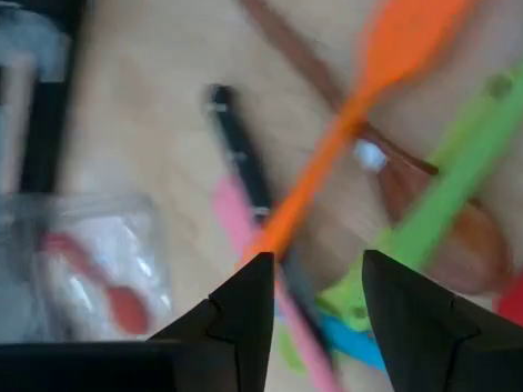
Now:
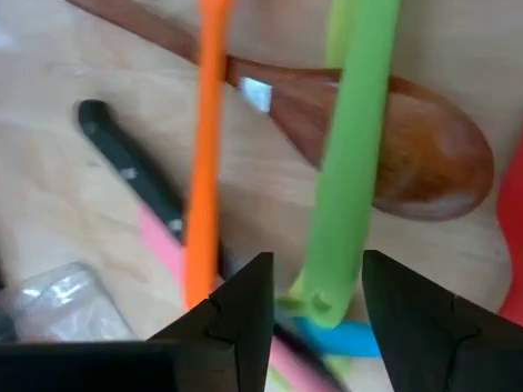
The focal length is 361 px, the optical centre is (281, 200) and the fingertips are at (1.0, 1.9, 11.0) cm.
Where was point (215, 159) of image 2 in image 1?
[319, 184]
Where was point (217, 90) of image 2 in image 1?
[344, 140]
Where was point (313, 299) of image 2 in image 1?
[355, 309]
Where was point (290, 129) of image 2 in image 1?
[386, 191]
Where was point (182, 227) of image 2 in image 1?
[268, 214]
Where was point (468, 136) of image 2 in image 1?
[498, 249]
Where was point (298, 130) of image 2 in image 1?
[390, 194]
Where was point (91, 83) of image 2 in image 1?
[231, 76]
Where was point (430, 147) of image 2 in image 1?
[474, 245]
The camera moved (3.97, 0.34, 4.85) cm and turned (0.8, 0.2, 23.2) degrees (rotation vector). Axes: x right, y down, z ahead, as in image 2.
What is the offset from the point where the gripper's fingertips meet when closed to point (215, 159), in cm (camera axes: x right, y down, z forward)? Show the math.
Match in image 1: (319, 184)
Lens distortion: small
With the camera's turn undone = (319, 184) rotated by (-0.8, -0.2, -23.2) degrees = (309, 176)
Parallax in x = 309 - 215 = 94 px
Pixels from centre = 309 - 281 = 28 px
Depth = (focal length * move right - pixels from centre * move ahead) / parallax = (361 * 3.97 - 28 * 4.85) / 94 = (1433.17 - 135.8) / 94 = 1297.37 / 94 = 13.8 cm
Right of the camera = (x - centre x) * depth / focal length = (215 - 281) * 13.8 / 361 = -2.5 cm
Down from the camera = (y - centre y) * depth / focal length = (159 - 200) * 13.8 / 361 = -1.6 cm
Offset = (right, down, depth) - fingertips = (-2.5, -1.6, 13.8) - (1.0, 1.9, 11.0) = (-3.5, -3.5, 2.8) cm
Between the fingers? no
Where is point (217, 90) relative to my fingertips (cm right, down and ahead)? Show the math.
Match in image 1: (344, 140)
Lens distortion: small
With the camera's turn undone = (344, 140) rotated by (-0.8, -0.2, -23.2) degrees = (315, 125)
Parallax in x = 315 - 217 = 98 px
Pixels from centre = 315 - 281 = 34 px
Depth = (focal length * move right - pixels from centre * move ahead) / parallax = (361 * 3.97 - 34 * 4.85) / 98 = (1433.17 - 164.9) / 98 = 1268.27 / 98 = 12.9 cm
Right of the camera = (x - centre x) * depth / focal length = (217 - 281) * 12.9 / 361 = -2.3 cm
Down from the camera = (y - centre y) * depth / focal length = (90 - 200) * 12.9 / 361 = -3.9 cm
Offset = (right, down, depth) - fingertips = (-2.3, -3.9, 12.9) - (1.0, 1.9, 11.0) = (-3.3, -5.8, 1.9) cm
Between the fingers? no
